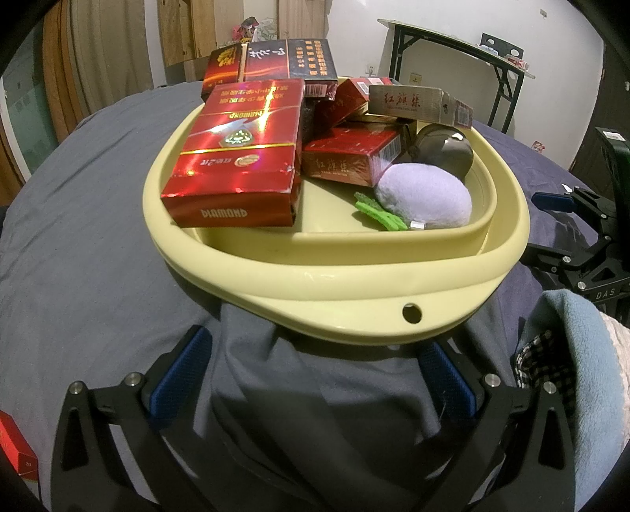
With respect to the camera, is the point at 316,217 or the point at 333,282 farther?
the point at 316,217

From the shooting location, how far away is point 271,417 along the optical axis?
0.248 ft

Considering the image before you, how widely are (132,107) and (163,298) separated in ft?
1.506

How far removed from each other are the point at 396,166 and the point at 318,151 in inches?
2.01

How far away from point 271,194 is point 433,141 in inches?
4.58

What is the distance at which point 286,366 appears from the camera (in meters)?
0.091

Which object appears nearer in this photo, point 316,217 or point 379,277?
point 379,277

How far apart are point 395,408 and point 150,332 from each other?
0.413ft

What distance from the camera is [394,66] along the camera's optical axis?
137.9 cm

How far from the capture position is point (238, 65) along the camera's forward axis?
0.406 feet

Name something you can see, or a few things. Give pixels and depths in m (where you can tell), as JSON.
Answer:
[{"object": "grey cloth", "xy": [99, 221]}, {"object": "large red Diamond carton", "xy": [236, 158], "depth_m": 0.094}, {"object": "green clip", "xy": [378, 213], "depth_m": 0.136}, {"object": "yellow basin", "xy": [335, 272], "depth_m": 0.084}, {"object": "grey-gold pack", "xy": [410, 103], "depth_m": 0.125}, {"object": "purple plush", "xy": [423, 197], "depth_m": 0.123}]

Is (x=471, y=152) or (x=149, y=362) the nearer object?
(x=149, y=362)

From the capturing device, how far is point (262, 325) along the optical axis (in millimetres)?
92

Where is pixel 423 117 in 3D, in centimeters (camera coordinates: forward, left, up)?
(12.4, -7.0, 9.1)

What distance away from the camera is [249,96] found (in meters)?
0.111

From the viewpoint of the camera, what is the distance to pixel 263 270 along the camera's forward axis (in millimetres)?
86

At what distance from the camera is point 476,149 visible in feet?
0.493

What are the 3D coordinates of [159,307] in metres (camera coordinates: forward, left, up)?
(0.113, 0.084, -0.026)
